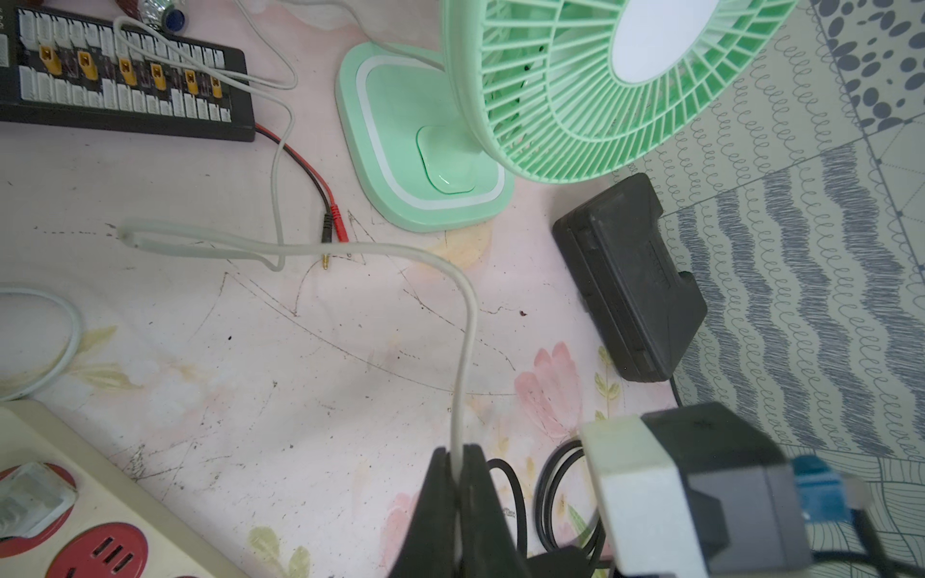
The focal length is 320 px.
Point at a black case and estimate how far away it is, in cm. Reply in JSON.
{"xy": [630, 281], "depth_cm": 40.9}
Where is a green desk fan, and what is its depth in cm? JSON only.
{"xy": [601, 91], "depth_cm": 19.1}
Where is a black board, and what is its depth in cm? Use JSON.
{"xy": [119, 85], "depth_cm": 21.9}
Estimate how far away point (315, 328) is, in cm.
26.8
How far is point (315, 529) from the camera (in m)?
0.239
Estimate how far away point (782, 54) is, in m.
0.420
